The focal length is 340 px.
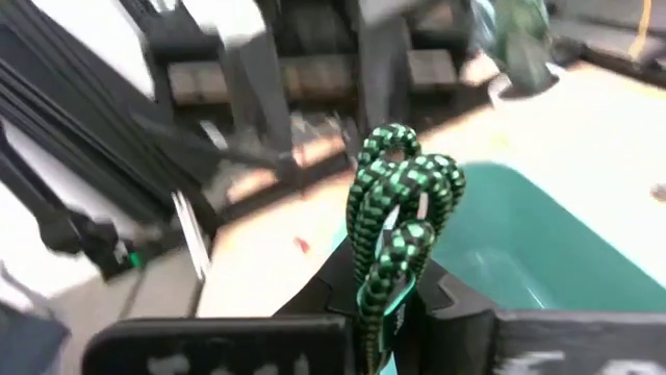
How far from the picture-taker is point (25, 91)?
212.0 cm

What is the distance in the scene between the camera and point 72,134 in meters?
2.333

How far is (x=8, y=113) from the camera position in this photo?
2185 millimetres

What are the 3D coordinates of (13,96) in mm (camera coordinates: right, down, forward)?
(-2082, -585, 2127)

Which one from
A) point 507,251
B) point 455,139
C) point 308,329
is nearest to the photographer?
point 308,329

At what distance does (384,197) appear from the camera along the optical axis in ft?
0.202

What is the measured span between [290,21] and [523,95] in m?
0.386

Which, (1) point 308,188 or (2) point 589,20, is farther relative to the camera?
(2) point 589,20

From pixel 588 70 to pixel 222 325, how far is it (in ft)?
2.246

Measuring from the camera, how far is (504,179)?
282mm

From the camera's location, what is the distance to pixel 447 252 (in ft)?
1.196

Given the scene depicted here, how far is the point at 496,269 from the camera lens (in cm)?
33.9

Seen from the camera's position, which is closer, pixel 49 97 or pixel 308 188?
pixel 308 188

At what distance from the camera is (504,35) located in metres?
0.376

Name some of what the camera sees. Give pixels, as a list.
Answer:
- looped strands [405,188]

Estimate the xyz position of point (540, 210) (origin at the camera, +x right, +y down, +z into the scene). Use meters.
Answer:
(0.157, 0.018, 0.260)

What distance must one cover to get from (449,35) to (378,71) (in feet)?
0.183

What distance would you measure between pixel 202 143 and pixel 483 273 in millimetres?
483
